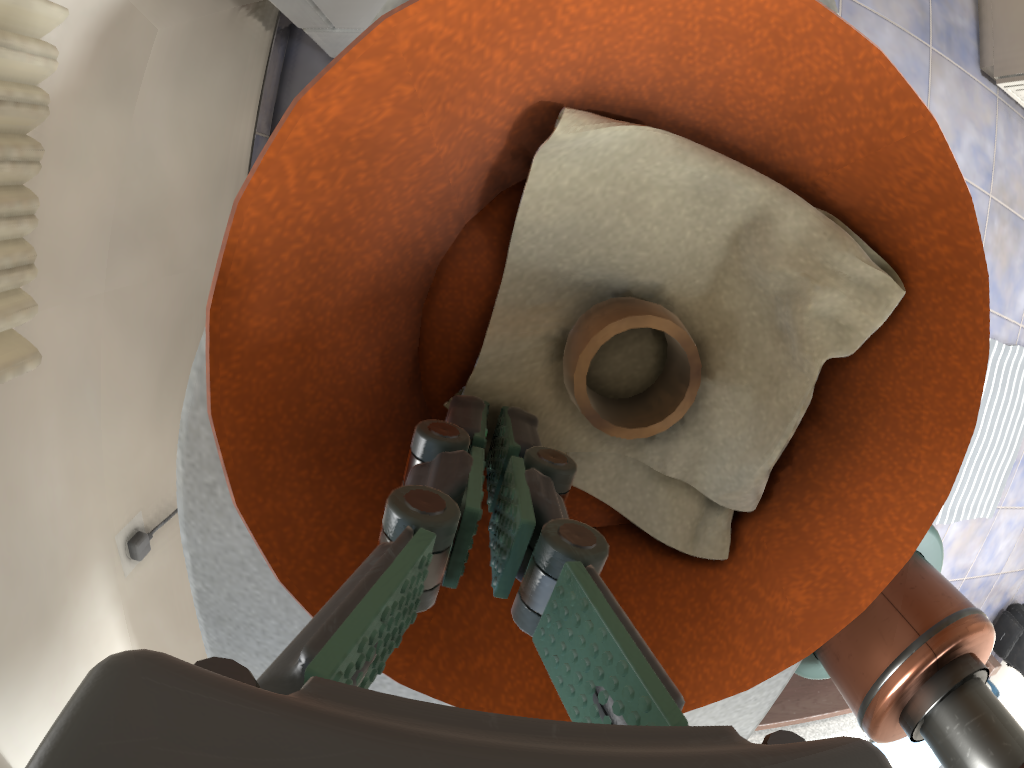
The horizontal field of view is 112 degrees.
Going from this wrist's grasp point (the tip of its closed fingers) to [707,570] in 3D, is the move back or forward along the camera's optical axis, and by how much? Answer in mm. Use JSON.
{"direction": "forward", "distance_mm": 30}

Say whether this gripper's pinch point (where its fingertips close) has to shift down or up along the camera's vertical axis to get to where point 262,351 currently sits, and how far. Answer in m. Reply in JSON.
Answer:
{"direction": "up", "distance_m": 0.032}

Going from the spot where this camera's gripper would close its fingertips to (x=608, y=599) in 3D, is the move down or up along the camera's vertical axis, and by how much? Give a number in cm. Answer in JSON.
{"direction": "down", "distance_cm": 1.8}

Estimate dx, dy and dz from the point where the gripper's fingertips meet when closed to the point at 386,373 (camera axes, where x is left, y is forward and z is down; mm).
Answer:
(36, 11, -27)

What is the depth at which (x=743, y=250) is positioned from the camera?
164mm

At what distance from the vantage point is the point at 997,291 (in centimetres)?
110.5

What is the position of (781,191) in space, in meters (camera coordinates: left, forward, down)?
(-0.088, 0.147, -0.063)

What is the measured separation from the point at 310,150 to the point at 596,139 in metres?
0.082

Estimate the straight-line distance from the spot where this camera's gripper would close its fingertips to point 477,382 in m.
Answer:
0.029

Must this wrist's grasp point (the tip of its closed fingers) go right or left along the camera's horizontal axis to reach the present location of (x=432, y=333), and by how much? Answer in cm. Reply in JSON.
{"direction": "left", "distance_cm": 2.1}

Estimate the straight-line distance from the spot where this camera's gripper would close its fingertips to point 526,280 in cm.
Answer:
6.3

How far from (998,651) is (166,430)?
3.242 meters

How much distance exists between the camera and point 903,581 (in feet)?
1.595

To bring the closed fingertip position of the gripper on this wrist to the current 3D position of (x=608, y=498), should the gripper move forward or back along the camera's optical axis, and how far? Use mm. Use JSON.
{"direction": "forward", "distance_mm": 42}

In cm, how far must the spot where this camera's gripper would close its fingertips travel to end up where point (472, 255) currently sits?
7.1

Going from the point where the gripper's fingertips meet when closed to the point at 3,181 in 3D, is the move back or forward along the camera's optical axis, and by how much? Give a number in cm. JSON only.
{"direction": "forward", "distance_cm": 8.7}

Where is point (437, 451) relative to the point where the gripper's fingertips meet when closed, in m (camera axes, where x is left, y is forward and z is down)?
(0.012, -0.030, -0.005)

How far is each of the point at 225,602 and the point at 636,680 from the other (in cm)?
24.5

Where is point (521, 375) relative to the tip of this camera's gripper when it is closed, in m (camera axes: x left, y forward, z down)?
(-0.012, 0.018, -0.026)

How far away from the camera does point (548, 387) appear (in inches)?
7.60
